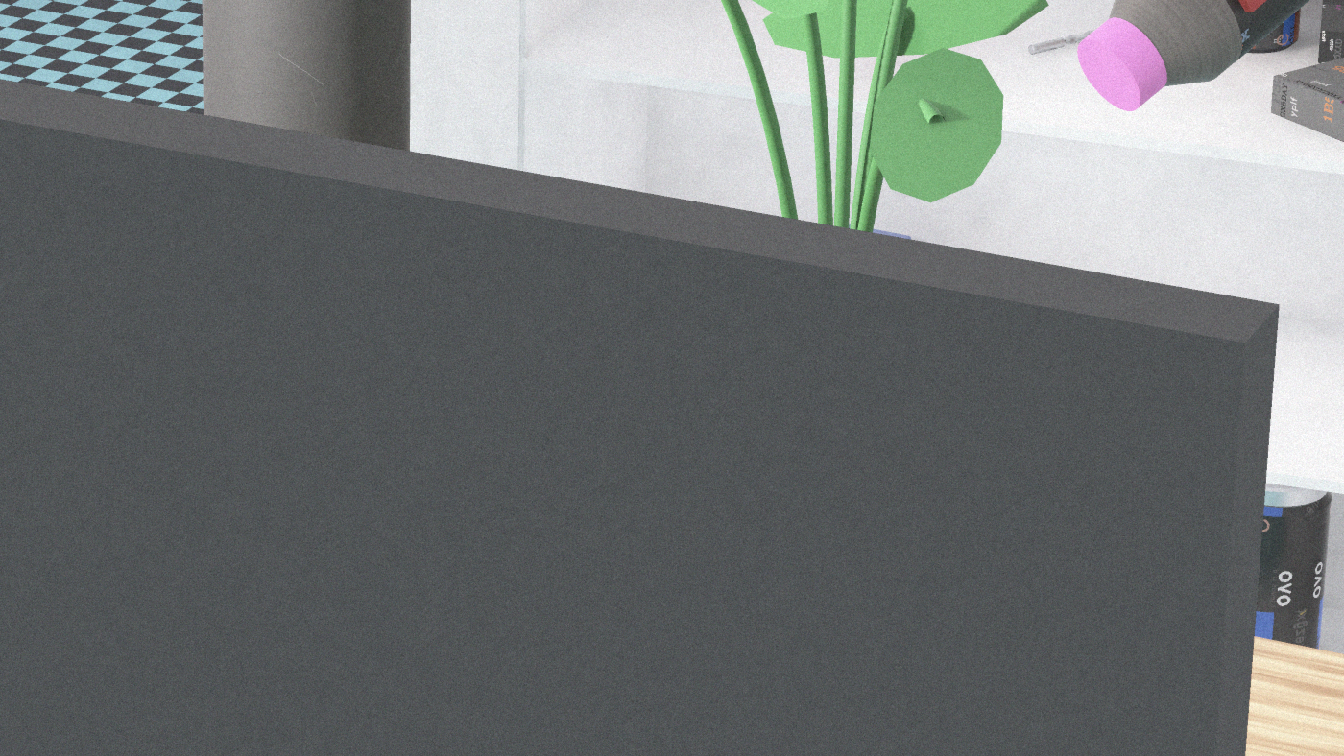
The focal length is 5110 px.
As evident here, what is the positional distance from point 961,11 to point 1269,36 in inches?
90.15

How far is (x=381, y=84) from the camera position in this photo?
141.4cm

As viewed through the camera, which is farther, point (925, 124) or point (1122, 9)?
point (1122, 9)

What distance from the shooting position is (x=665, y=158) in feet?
12.734

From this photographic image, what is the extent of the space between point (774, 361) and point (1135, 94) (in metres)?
0.828

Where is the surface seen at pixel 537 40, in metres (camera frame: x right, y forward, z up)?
(-0.095, 3.584, 0.237)

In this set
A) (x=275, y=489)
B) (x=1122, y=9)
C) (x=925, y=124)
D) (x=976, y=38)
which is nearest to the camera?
(x=275, y=489)

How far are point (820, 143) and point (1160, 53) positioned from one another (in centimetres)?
44.5

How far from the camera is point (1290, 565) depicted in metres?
3.709

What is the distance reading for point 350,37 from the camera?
1402 millimetres

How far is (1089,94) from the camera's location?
3524mm

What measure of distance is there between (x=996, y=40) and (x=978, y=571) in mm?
2719

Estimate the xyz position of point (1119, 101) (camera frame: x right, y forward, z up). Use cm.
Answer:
(15.3, 175.0, 9.5)

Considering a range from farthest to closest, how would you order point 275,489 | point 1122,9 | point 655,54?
point 655,54 → point 1122,9 → point 275,489

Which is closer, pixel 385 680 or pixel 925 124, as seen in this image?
pixel 385 680

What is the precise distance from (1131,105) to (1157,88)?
0.035ft

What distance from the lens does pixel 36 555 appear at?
1010 mm

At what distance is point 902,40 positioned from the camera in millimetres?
1351

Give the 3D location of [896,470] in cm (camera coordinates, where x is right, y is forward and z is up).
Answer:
(4.1, 92.5, -1.7)

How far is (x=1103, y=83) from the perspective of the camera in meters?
1.751

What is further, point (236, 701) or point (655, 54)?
point (655, 54)

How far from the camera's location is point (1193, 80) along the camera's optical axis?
1750 mm

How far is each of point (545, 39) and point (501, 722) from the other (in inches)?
104.02
